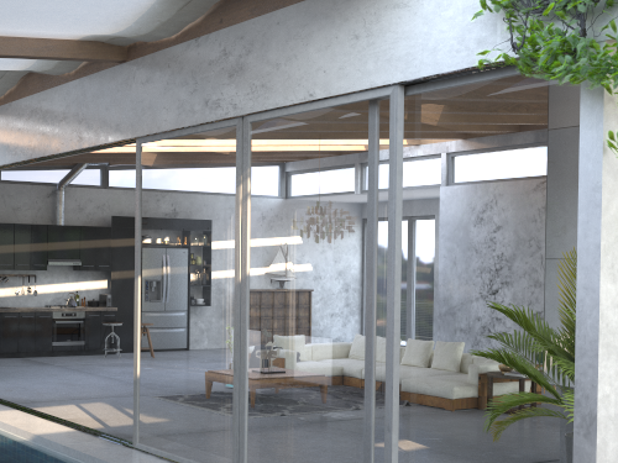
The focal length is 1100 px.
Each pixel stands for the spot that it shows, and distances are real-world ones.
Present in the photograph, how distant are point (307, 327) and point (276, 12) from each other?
224 centimetres

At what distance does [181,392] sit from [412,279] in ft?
9.82

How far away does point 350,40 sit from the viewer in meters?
7.06

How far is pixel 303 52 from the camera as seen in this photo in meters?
7.50

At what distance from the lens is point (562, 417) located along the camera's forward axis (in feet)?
18.3

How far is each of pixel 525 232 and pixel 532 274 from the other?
9.0 inches

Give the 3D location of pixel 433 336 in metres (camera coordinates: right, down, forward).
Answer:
(0.73, 0.62, 6.44)

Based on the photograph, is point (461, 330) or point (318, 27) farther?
point (318, 27)

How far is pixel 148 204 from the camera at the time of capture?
9460 mm

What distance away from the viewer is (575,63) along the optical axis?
536 centimetres

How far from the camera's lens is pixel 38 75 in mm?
11764

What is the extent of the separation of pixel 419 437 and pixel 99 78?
17.6ft

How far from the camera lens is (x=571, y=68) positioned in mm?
5143

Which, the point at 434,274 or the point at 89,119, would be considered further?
the point at 89,119

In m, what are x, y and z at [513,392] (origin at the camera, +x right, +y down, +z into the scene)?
(1.11, 0.87, 5.87)

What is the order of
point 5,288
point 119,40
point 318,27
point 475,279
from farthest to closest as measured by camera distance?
1. point 5,288
2. point 119,40
3. point 318,27
4. point 475,279

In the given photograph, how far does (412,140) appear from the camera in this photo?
6.66 meters

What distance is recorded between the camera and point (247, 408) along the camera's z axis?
315 inches

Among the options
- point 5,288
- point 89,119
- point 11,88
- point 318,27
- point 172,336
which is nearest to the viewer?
point 318,27

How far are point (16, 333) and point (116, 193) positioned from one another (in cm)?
332

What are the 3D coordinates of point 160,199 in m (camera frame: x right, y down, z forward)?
(-1.26, -0.27, 9.29)

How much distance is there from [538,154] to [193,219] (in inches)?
145

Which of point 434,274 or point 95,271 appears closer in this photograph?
point 434,274
